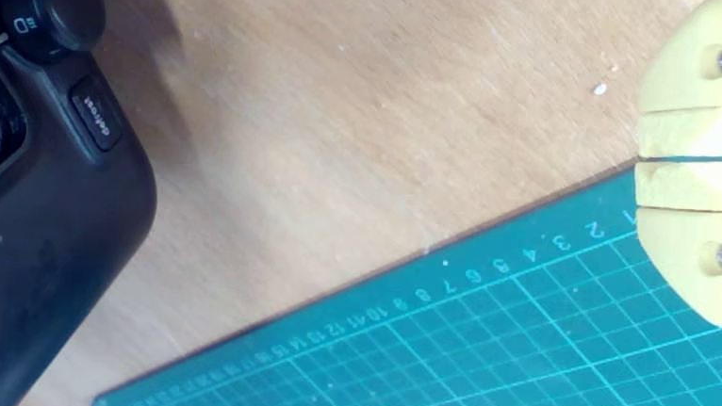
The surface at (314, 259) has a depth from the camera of 14.6 inches.
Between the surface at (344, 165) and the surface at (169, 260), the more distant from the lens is the surface at (169, 260).
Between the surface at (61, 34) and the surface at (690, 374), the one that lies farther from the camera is the surface at (690, 374).
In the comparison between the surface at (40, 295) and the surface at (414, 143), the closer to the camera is the surface at (40, 295).
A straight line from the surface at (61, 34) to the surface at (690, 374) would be 12.1 inches long.
